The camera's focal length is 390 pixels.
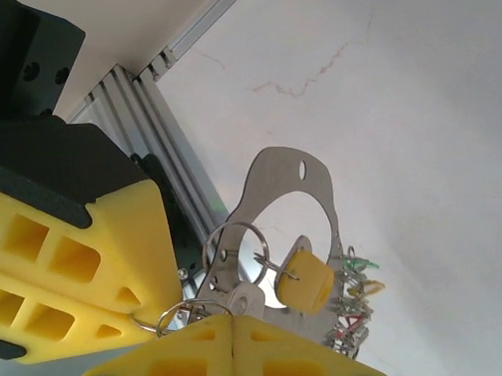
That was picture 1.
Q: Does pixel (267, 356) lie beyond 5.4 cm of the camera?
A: yes
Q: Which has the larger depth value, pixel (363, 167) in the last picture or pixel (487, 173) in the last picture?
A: pixel (363, 167) in the last picture
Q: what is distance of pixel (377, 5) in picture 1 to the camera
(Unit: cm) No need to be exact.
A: 46
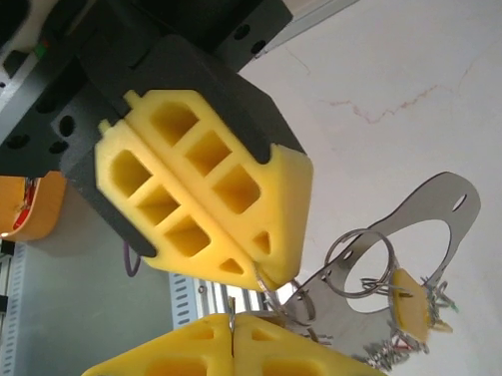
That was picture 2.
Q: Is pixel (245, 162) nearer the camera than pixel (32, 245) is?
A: yes
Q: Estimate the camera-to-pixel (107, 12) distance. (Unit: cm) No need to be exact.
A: 10
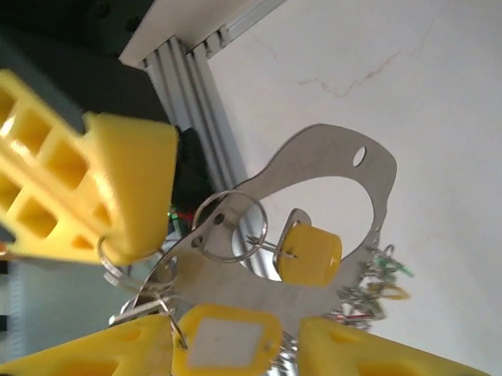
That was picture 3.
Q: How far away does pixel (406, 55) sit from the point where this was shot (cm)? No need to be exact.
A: 47
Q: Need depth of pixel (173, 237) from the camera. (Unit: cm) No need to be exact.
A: 55
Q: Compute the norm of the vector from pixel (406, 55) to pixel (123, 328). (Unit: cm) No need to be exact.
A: 48
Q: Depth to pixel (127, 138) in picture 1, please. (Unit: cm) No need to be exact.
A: 61
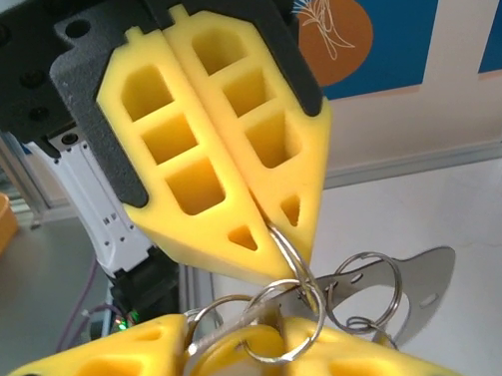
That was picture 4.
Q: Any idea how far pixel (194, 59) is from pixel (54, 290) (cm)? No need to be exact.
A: 67
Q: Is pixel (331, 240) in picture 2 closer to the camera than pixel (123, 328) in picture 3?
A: no
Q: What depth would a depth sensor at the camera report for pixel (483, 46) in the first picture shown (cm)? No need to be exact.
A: 39
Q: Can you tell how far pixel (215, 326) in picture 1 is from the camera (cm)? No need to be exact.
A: 8
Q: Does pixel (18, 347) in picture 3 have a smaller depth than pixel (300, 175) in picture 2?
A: no
